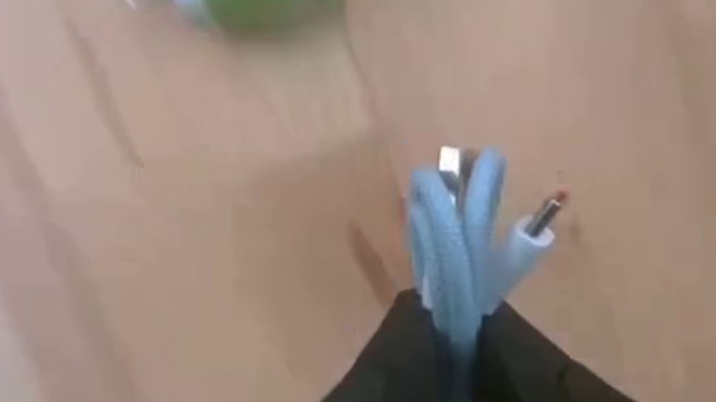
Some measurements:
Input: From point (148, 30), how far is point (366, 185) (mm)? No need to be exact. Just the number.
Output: 76
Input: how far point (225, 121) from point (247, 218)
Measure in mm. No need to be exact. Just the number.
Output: 29
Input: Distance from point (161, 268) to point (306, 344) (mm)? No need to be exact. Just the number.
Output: 49
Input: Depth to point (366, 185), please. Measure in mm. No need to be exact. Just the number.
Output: 166
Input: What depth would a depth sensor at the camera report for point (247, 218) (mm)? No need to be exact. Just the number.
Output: 168
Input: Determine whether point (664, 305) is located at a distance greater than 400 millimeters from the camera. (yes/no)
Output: no
